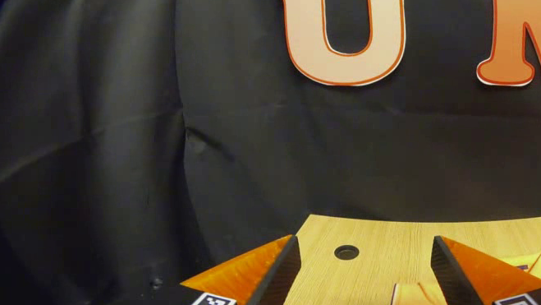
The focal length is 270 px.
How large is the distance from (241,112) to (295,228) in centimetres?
41.8

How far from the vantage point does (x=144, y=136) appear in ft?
2.014

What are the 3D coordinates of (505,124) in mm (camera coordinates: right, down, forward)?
(472, -58, 376)

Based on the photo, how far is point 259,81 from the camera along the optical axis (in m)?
0.656

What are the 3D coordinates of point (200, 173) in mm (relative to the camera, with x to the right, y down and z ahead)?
(-205, 67, 741)

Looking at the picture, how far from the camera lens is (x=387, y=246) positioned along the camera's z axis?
1.805 ft

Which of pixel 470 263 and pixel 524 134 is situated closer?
pixel 470 263

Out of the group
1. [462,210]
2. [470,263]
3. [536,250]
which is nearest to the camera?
[470,263]

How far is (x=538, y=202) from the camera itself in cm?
38.0

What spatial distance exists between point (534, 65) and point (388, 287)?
587 mm

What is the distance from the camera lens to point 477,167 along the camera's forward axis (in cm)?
45.6

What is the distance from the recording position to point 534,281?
5.5cm

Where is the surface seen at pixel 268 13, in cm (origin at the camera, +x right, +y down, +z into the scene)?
(-3.2, -39.1, 58.9)

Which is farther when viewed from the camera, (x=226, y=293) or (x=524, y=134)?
(x=524, y=134)

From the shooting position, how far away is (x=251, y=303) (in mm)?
91

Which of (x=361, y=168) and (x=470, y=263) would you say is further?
(x=361, y=168)

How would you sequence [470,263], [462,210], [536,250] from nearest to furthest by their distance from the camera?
[470,263], [536,250], [462,210]

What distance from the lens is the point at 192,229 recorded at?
2.450ft

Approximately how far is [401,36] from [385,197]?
0.450 metres

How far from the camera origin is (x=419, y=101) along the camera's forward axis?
1.538 ft

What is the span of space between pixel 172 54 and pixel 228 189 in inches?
17.51

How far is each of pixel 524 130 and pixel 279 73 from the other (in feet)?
1.975

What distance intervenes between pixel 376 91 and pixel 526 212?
53.8cm
